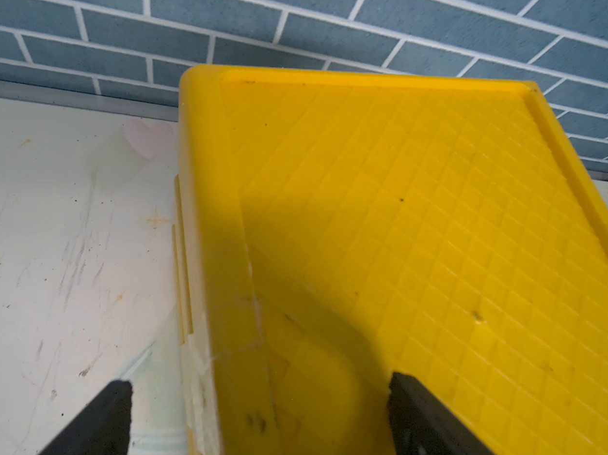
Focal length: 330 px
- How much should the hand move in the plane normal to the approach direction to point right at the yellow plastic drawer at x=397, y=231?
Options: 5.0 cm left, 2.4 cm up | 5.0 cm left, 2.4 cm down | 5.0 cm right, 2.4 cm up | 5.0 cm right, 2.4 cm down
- 5.0 cm right, 2.4 cm up
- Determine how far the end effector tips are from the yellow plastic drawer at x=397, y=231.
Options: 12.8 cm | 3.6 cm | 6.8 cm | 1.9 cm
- 6.8 cm
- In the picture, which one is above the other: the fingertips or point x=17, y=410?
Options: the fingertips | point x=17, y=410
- the fingertips
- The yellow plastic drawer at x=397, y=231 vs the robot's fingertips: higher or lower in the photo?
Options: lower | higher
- higher
